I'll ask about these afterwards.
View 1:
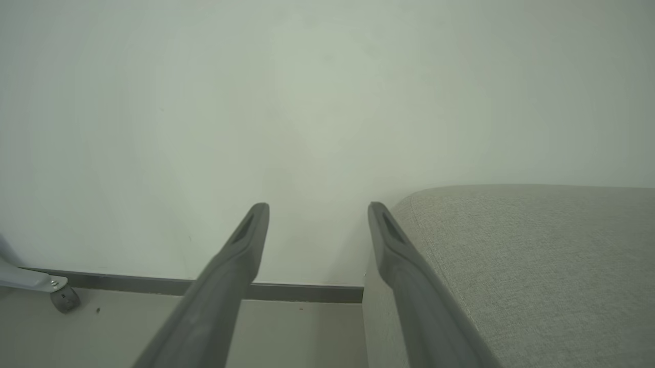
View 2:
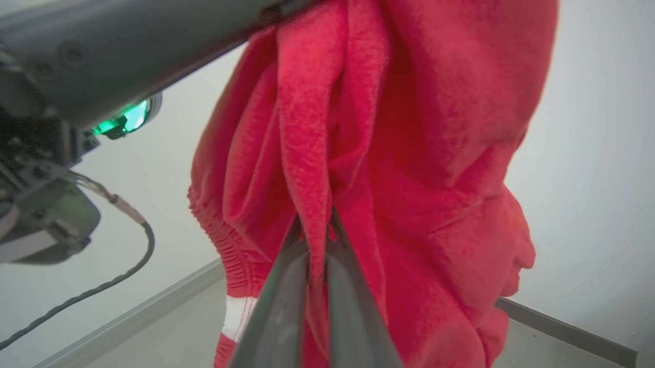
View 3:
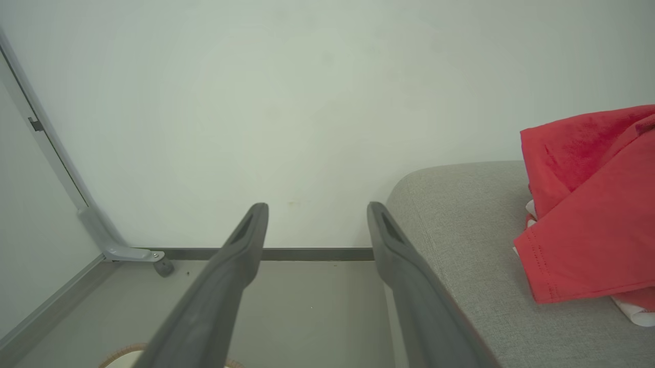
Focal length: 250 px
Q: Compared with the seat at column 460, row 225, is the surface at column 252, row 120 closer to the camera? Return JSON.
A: {"estimate": false}
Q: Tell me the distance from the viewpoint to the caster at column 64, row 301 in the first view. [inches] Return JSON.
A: {"estimate_in": 21.1}
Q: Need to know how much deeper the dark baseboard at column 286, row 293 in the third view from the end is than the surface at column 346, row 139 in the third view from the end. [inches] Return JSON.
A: {"estimate_in": 6.7}
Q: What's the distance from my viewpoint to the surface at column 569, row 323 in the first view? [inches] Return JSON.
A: {"estimate_in": 6.3}
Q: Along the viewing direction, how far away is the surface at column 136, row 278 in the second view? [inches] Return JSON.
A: {"estimate_in": 24.0}
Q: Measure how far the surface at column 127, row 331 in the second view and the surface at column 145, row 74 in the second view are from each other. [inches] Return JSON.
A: {"estimate_in": 30.7}
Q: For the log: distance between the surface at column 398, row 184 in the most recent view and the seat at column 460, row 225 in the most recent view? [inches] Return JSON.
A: {"estimate_in": 8.5}
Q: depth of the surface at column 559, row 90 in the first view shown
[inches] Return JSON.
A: {"estimate_in": 14.0}
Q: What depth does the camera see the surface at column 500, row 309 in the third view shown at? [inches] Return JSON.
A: {"estimate_in": 9.5}
